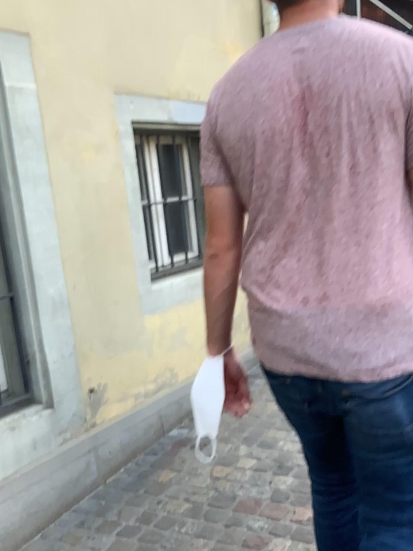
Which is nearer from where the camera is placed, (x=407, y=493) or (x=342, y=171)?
(x=342, y=171)

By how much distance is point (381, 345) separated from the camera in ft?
4.39

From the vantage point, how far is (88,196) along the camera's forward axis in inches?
121

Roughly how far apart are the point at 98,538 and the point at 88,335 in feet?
2.91

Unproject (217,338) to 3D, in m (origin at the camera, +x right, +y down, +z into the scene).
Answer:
(0.03, 0.15, 1.64)

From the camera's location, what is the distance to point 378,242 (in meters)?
1.33

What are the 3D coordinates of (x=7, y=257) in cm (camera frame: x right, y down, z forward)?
(-79, -7, 280)

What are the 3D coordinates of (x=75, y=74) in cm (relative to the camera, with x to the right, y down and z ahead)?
(-55, -84, 300)

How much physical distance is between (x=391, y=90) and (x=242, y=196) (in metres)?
0.35

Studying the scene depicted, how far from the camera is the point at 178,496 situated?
281 cm

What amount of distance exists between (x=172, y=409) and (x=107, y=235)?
95cm

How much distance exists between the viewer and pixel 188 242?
4.01 metres

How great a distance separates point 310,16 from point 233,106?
25 cm

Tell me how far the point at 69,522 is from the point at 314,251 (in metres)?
1.86

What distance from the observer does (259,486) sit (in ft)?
9.14

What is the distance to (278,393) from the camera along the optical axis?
4.94ft

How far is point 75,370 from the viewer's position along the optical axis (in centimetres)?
294

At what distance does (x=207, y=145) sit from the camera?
4.79 feet

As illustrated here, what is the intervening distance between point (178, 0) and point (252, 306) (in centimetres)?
268
